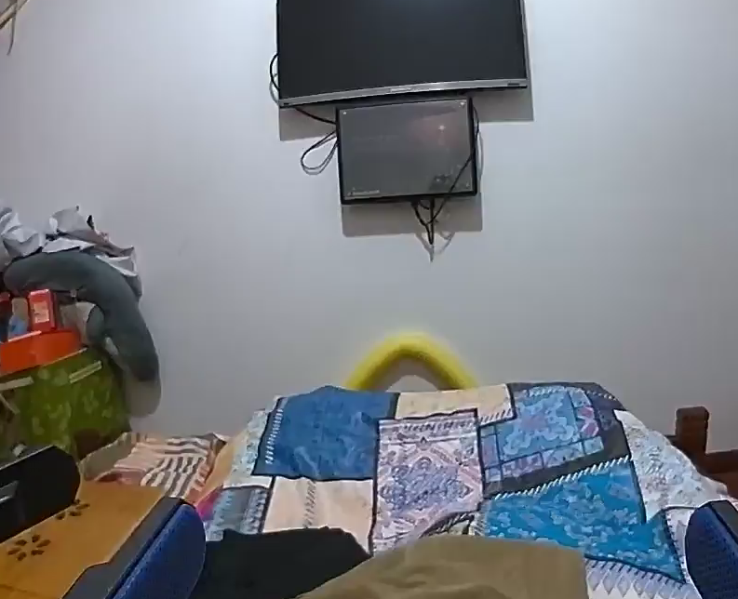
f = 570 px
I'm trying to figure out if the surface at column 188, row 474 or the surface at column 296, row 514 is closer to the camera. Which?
the surface at column 296, row 514
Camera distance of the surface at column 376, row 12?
approximately 1543 millimeters
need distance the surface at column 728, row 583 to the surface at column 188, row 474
approximately 1160 millimeters
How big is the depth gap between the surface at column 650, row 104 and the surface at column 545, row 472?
approximately 735 millimeters
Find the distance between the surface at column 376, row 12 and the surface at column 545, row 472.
approximately 1353 millimeters
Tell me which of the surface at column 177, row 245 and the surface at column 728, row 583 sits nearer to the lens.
the surface at column 728, row 583
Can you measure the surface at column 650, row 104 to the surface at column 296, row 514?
approximately 1516 millimeters
